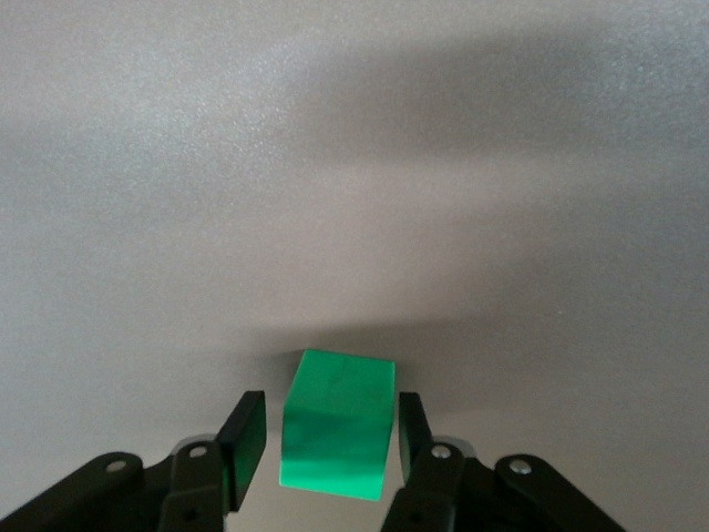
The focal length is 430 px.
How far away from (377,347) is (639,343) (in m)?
0.092

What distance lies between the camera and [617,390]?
0.512ft

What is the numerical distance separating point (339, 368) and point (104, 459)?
0.251ft

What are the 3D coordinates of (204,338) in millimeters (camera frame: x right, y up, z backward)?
(-61, -27, -170)

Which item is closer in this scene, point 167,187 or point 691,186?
point 691,186

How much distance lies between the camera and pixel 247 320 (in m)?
0.165

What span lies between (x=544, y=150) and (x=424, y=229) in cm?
4.4

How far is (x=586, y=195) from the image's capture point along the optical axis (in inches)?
5.29

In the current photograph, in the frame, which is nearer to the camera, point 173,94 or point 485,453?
point 173,94

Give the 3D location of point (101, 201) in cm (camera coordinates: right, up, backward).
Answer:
(-9.3, 2.5, -15.5)

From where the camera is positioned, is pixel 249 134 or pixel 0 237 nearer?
pixel 249 134

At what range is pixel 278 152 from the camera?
141 mm

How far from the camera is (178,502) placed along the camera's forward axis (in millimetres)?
88

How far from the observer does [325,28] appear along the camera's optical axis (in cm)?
12.7

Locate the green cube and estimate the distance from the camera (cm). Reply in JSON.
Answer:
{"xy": [336, 428], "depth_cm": 13.3}

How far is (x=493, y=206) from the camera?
139 mm

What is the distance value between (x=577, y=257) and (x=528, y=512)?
8.2 cm

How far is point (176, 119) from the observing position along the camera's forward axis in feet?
0.464
